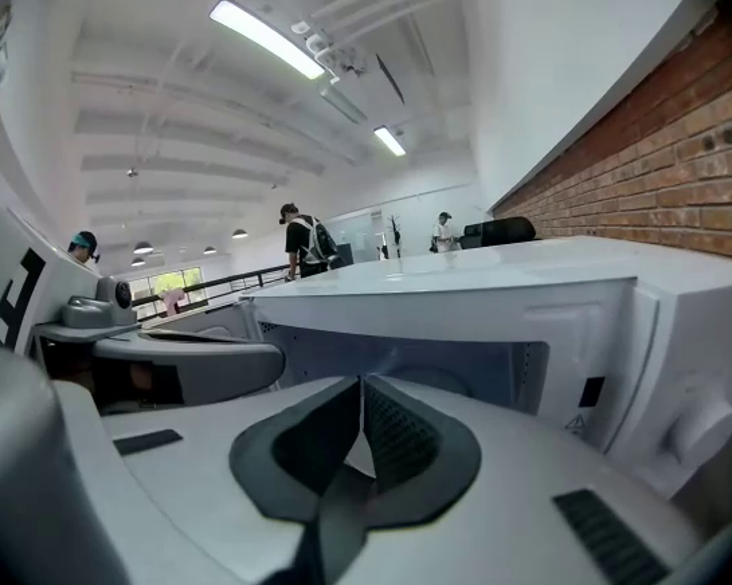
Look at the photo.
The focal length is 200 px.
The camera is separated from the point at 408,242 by 4.6 m.
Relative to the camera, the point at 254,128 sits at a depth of 2.6 m.
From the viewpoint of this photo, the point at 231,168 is 3.5 m away.
